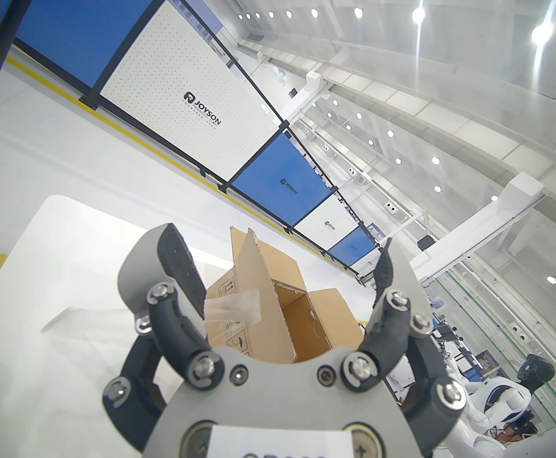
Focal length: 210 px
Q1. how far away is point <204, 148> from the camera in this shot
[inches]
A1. 91.0in

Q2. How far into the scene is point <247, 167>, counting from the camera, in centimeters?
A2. 265.3cm

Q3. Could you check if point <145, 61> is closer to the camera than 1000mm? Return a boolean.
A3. false

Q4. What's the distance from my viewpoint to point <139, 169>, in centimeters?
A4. 171.7cm

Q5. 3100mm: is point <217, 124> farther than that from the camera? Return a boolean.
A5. false

